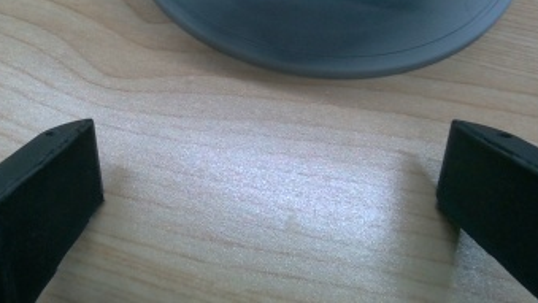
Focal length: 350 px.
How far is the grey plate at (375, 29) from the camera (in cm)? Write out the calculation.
Real size ≈ 12.8 cm
Edge pixels: (154, 0), (511, 0)
Size in pixels = 511 − 154 = 357 px
Depth = focal length × real size / size in pixels = 350 × 12.8 / 357 = 12.5 cm
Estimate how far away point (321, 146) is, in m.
0.102
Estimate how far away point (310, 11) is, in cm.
12.0
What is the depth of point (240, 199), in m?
0.095
